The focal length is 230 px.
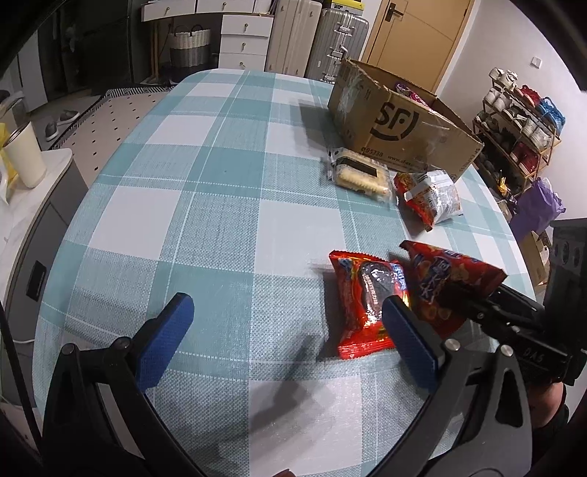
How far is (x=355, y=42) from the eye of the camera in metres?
1.332

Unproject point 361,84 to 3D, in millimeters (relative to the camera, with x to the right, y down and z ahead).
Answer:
(105, -209, 264)

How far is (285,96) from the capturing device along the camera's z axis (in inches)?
16.34

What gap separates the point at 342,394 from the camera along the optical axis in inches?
5.47

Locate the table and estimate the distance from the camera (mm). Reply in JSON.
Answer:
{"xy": [220, 191], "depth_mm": 233}

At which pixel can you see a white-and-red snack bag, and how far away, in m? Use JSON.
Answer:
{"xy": [429, 196], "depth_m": 0.244}

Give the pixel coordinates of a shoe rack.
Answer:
(521, 125)

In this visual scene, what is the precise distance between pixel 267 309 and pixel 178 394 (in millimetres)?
100

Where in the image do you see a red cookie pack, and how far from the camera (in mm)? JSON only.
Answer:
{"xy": [367, 297], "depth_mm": 158}

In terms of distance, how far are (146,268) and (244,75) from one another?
52.0 cm

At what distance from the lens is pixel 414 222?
0.880ft

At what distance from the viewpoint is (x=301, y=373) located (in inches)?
5.73

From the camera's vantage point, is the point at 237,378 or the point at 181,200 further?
the point at 181,200

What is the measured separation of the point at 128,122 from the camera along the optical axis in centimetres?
113.2

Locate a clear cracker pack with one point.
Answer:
(361, 174)

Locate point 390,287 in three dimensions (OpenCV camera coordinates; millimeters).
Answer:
(83, 47, 166)

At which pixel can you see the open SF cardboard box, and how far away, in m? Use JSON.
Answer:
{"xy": [396, 121], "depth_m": 0.251}

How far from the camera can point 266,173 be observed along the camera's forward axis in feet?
0.859

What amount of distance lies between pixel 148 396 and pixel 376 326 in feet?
0.592

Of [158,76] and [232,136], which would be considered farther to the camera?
[158,76]

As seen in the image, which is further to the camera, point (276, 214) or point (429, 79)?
point (429, 79)

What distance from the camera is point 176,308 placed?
9.0 centimetres

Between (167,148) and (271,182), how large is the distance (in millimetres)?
153
